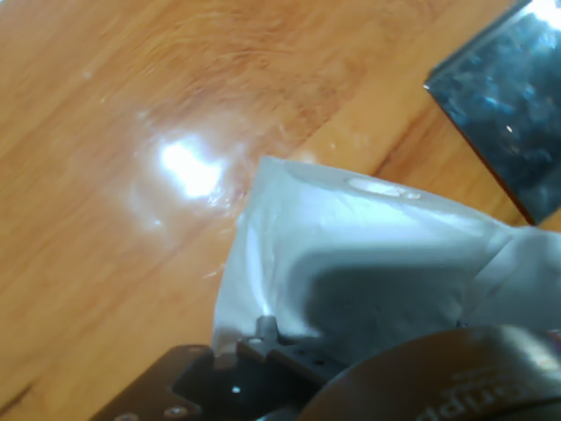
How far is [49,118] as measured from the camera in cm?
28.1

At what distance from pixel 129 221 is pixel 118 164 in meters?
0.031

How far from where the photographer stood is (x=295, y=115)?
0.288 m

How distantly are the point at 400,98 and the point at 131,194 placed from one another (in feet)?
0.509

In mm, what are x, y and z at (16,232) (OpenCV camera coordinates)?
(-141, 12, 279)

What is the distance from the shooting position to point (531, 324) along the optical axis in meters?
0.282

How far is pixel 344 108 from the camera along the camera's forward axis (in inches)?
11.41

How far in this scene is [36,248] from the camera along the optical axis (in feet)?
0.918

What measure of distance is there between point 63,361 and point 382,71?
0.762ft

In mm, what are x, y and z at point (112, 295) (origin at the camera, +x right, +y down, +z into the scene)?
(-90, 46, 282)

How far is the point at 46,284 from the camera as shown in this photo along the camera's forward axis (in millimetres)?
280

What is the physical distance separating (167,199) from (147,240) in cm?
2.5

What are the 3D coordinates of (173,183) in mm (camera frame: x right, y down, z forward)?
(-58, -15, 284)

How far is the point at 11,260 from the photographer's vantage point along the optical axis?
0.915 feet

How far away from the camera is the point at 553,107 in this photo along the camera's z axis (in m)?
0.290

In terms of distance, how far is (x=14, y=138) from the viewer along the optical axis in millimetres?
280

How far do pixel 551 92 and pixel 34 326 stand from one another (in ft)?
0.998

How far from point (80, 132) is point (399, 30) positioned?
18.1 centimetres
